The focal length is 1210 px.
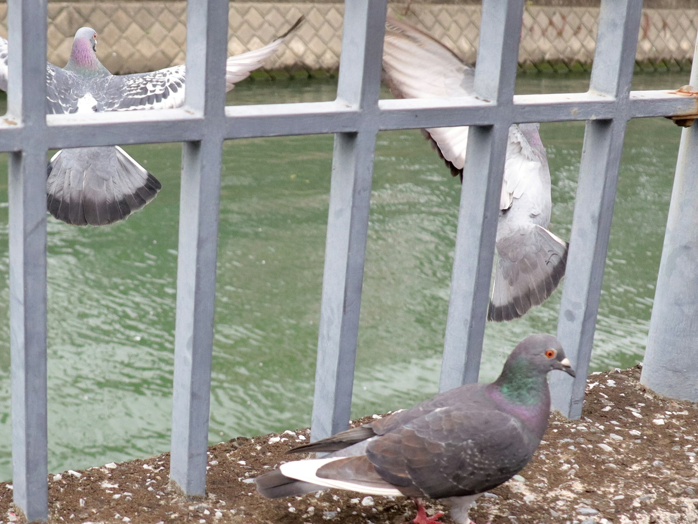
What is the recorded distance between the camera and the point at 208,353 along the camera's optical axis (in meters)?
1.96

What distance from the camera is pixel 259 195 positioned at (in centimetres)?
930

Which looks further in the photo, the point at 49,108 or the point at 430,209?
the point at 430,209

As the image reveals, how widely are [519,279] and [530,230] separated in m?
0.14

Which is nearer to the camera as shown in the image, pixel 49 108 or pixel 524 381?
pixel 524 381

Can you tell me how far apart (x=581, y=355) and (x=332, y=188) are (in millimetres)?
766

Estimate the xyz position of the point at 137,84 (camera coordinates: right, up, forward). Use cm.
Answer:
(-78, 66, 448)

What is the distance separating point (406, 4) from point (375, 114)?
16942 millimetres

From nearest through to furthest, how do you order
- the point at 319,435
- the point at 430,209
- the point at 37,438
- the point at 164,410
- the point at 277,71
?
the point at 37,438, the point at 319,435, the point at 164,410, the point at 430,209, the point at 277,71

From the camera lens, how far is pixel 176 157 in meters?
11.0

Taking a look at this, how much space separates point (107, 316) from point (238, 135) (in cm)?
441

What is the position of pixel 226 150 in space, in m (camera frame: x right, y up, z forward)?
(-1.18, 1.07, 11.63)

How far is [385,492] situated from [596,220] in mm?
754

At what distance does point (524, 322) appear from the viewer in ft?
20.6

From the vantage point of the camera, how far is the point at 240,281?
6972 mm

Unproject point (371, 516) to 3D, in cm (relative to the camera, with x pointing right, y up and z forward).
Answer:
(4, -44, 210)

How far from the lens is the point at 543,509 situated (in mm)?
2143

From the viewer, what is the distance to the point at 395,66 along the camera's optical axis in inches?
111

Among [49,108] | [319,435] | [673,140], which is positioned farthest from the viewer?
[673,140]

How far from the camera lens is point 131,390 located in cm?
520

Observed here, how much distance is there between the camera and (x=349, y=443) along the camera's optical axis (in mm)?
1996

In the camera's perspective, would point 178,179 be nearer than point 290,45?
Yes

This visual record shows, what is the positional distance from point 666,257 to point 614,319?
4.12m
